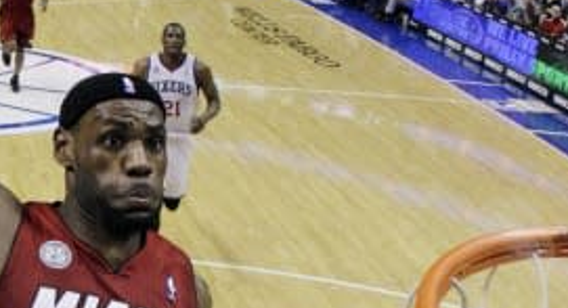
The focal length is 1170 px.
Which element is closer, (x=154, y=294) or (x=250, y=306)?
(x=154, y=294)

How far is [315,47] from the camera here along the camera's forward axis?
16.8 meters

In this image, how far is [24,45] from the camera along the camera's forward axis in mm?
12713

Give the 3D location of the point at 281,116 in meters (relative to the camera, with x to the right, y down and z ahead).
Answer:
(-0.03, -0.42, 13.02)

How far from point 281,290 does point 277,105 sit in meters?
5.33

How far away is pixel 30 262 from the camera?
2.24 metres

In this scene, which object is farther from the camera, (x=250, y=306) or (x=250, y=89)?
(x=250, y=89)

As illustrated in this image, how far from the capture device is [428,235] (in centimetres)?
971

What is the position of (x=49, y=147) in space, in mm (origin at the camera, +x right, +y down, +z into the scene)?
(-2230, -60, 11027)

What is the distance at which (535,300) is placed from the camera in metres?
8.55

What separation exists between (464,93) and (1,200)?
13.2 m

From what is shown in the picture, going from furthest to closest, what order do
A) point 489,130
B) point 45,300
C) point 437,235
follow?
point 489,130, point 437,235, point 45,300

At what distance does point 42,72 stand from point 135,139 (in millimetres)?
11829

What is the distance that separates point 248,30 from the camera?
17587 millimetres

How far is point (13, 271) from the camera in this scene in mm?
2219

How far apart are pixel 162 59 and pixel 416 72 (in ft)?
26.4

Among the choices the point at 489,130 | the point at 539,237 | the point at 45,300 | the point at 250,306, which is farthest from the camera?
the point at 489,130

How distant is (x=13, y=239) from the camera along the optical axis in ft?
7.36

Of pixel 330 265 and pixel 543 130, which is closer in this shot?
pixel 330 265

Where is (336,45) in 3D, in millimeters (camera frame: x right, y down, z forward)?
(764, -1594, 17173)

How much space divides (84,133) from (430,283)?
3.85 feet

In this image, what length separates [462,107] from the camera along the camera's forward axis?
14.3 m

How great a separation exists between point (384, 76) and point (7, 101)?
528cm
